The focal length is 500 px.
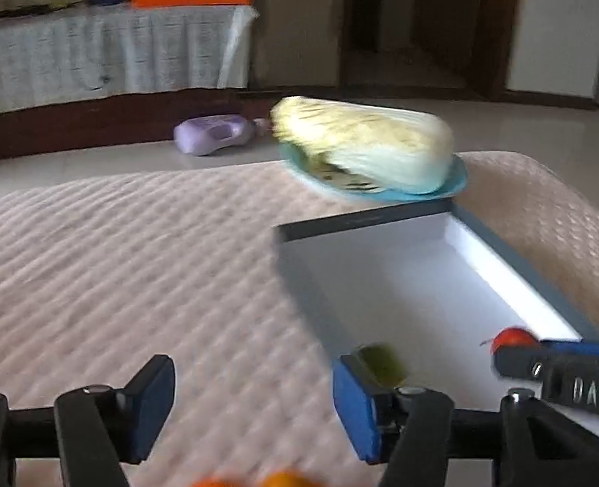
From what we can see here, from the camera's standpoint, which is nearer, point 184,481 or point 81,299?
point 184,481

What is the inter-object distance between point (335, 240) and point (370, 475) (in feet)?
0.66

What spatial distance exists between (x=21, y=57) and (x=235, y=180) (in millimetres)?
1388

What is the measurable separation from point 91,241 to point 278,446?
26.3cm

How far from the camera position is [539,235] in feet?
1.57

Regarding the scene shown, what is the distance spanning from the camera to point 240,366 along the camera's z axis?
0.32 m

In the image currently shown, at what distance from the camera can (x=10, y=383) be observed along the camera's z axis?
0.919ft

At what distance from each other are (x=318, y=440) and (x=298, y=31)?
2061 mm

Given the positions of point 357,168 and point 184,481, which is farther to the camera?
point 357,168

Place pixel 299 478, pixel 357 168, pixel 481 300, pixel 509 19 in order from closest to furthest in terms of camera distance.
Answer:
1. pixel 299 478
2. pixel 481 300
3. pixel 357 168
4. pixel 509 19

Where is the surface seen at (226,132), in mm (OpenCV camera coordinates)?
(-249, -385, 1673)

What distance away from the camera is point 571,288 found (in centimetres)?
40.4

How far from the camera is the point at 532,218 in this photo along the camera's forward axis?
509mm

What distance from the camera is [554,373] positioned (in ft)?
0.64

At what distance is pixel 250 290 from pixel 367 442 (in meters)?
0.28

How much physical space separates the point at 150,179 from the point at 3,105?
1.39 meters

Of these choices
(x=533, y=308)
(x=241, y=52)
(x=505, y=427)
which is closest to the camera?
(x=505, y=427)

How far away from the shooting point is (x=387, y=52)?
324.9 cm

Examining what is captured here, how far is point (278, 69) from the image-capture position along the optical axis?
2119mm

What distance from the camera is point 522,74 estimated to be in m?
2.48

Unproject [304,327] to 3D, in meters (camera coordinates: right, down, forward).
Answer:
(0.004, 0.060, 0.352)

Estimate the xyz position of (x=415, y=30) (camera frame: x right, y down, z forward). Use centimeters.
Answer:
(86.8, -154.4, 331.1)

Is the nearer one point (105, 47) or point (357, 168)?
point (357, 168)
